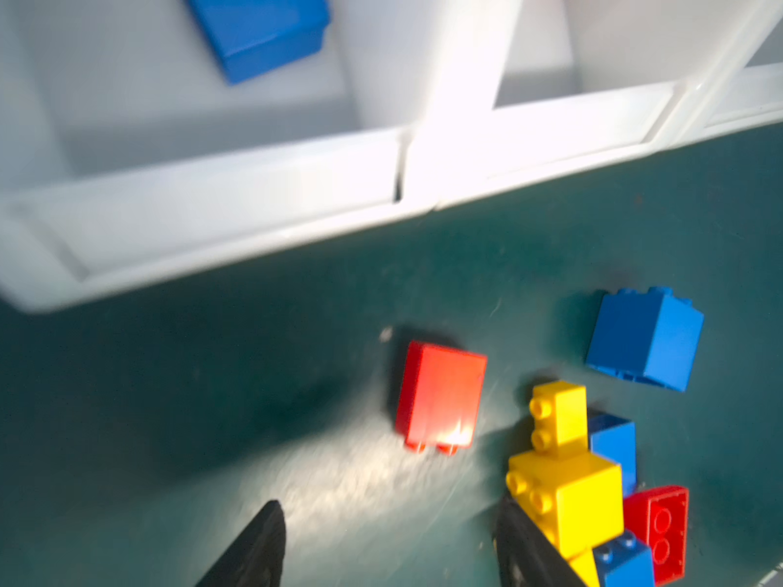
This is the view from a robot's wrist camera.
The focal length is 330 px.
Between the yellow brick at x=569, y=492 and the red lego at x=442, y=384, which has the larger pixel column number, counting from the image's left edge: the yellow brick at x=569, y=492 or the red lego at x=442, y=384? The yellow brick.
Pushing the red lego at x=442, y=384 away from the yellow brick at x=569, y=492: left or right, camera view? Left.
A person stands in front of the camera, facing it. Which of their hands, left or right, is nearer to the blue lego at x=644, y=341? Left.
